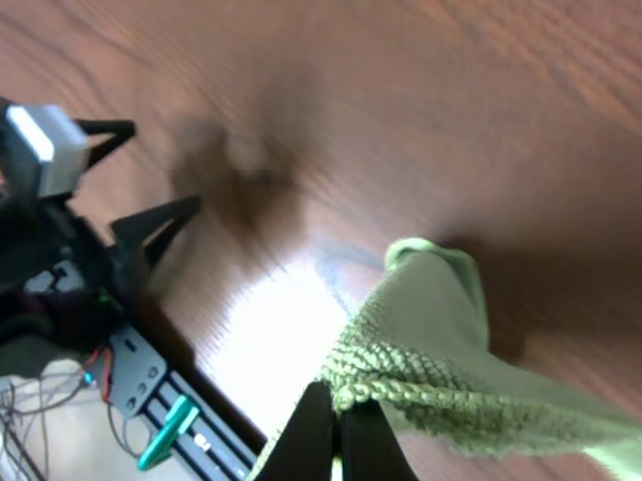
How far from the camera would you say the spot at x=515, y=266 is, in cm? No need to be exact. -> 36cm
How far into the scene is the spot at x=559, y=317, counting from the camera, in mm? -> 347mm
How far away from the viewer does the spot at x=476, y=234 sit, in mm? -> 372mm
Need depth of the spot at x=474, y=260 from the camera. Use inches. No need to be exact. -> 15in
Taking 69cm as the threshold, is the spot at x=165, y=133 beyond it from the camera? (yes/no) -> no
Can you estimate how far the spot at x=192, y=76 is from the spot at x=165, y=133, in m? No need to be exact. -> 0.06m
